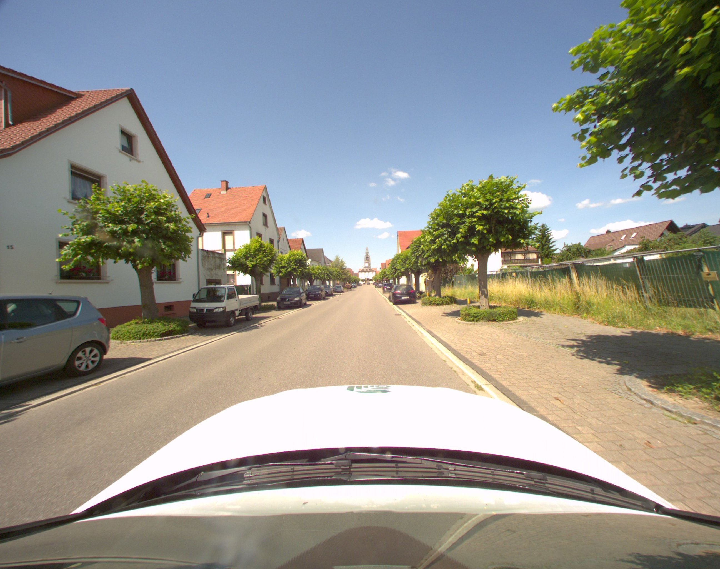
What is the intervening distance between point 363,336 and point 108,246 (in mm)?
7890

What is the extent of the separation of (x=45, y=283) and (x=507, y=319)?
15355mm

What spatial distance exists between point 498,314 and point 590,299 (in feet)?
10.5

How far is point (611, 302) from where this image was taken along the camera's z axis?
8.35m

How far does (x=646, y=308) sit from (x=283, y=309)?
17.8m

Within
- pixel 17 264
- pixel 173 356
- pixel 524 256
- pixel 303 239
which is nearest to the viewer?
pixel 173 356

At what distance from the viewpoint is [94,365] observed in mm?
5424

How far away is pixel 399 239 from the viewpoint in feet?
192

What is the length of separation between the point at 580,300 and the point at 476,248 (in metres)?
4.06

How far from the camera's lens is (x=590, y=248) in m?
50.5

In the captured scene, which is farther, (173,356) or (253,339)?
(253,339)

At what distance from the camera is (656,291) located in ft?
25.2

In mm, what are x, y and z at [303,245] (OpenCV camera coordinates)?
(-10169, -6137, 44404)

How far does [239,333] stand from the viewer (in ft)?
31.8

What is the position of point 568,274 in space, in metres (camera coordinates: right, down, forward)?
(8.83, -0.37, 11.71)

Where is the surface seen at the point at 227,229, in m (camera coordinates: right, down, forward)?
(-12.41, -4.78, 24.28)

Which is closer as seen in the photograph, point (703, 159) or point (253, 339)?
point (703, 159)

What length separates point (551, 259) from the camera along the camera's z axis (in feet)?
151

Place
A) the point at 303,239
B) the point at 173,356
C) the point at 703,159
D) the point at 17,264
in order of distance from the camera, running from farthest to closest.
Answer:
the point at 303,239 > the point at 17,264 > the point at 173,356 > the point at 703,159

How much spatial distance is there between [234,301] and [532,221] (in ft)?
38.3

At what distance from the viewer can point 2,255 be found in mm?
7877

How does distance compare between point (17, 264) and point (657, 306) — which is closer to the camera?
point (657, 306)

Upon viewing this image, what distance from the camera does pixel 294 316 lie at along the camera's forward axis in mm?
14416
